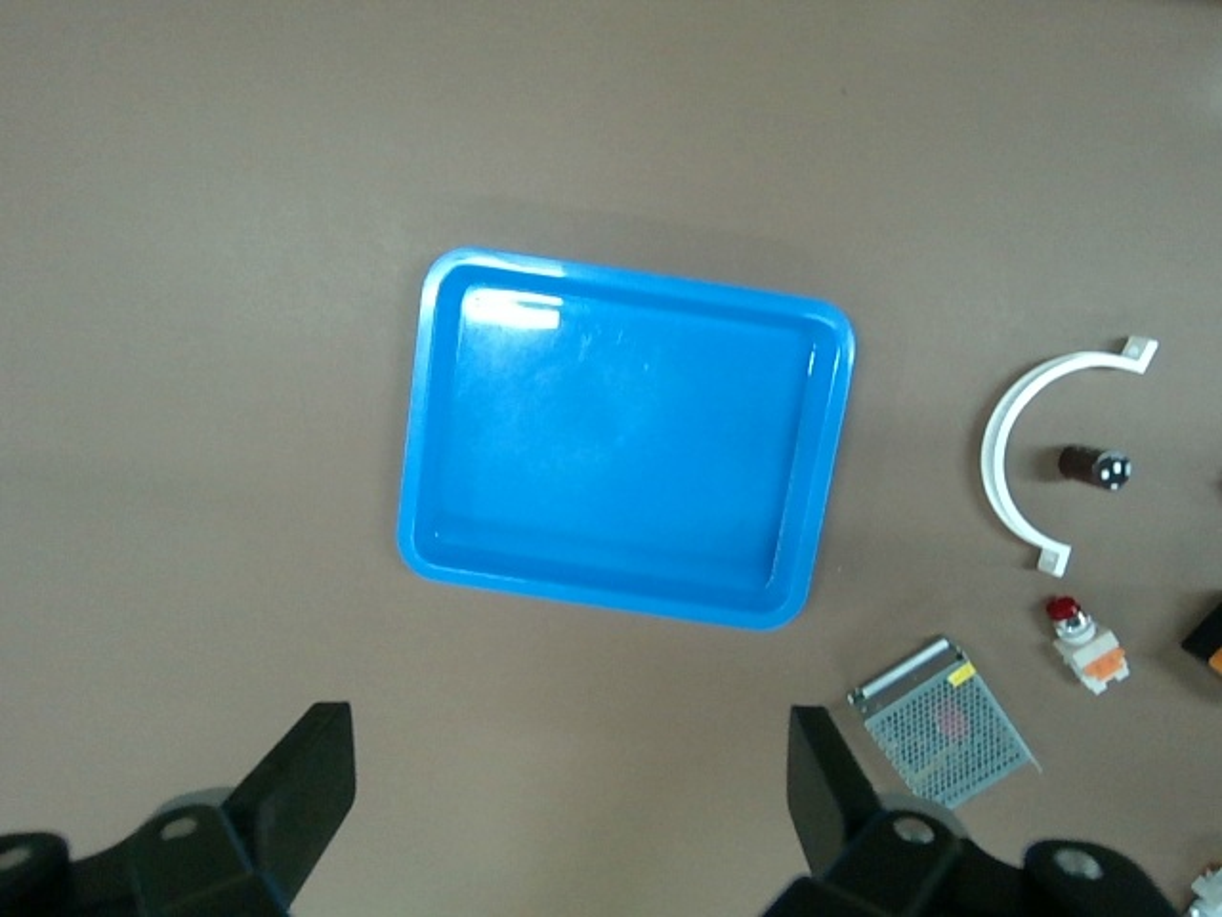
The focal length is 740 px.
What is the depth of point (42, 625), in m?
0.638
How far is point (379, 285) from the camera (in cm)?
58.9
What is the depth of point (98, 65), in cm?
56.4
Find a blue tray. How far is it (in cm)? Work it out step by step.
Pixel: (621, 430)
Endpoints: (411, 408), (832, 471)
Apparent size = sqrt((832 - 411)^2 + (471 - 408)^2) = 426 px
Actual size: about 33.2 cm
Depth = focal length * actual size / apparent size = 740 * 33.2 / 426 = 57.7 cm
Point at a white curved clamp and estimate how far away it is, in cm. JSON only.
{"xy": [1135, 358], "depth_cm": 56.9}
